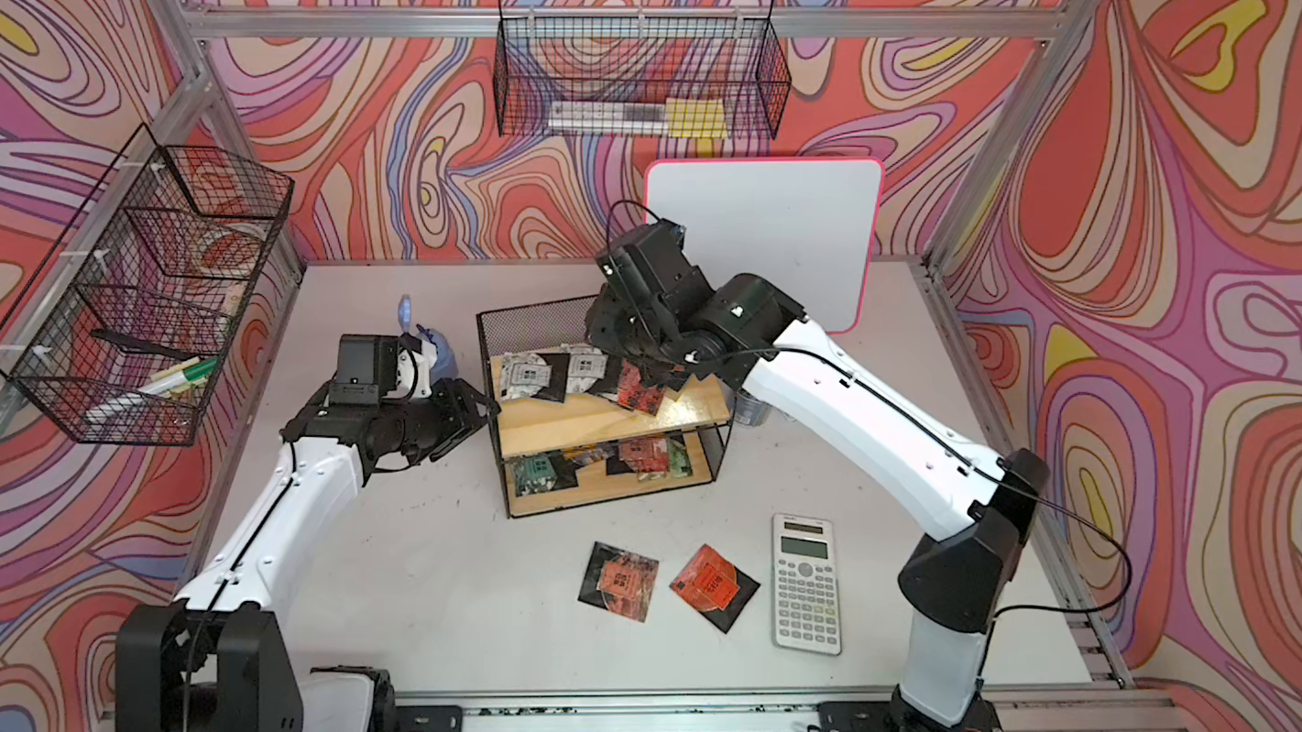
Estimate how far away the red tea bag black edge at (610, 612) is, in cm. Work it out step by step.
Actual span ≈ 8.7 cm
Edges: (577, 600), (643, 624)
Span in the image = √((643 − 577)² + (624 − 600)²) = 70 px
Focal length ≈ 670 px
Depth = focal length × actual span / span in the image = 670 × 8.7 / 70 = 83.3 cm
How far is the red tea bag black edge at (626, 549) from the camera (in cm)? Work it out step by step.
Actual span ≈ 8.7 cm
Edges: (594, 540), (658, 558)
Span in the image = √((658 − 594)² + (558 − 540)²) = 66 px
Depth = focal length × actual span / span in the image = 670 × 8.7 / 66 = 88.3 cm
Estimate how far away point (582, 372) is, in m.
0.860
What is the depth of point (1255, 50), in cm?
66.4
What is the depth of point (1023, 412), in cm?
103.0
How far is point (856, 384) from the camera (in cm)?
49.1
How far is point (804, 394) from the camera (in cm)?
49.1
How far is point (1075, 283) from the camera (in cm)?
91.5
